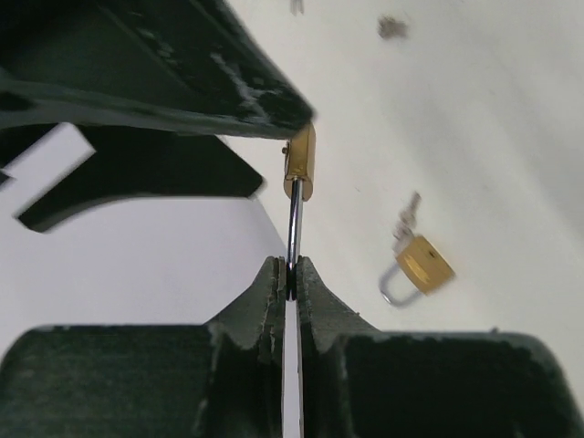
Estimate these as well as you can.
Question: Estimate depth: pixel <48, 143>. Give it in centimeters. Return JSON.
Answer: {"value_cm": 62.8}

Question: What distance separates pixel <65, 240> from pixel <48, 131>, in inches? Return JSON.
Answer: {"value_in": 18.7}

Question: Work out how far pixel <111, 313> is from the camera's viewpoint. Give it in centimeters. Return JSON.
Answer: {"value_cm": 55.2}

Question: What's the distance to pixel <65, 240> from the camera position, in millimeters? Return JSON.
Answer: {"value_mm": 571}

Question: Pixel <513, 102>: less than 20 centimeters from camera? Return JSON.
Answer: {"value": false}

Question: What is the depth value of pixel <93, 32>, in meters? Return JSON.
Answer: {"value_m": 0.096}

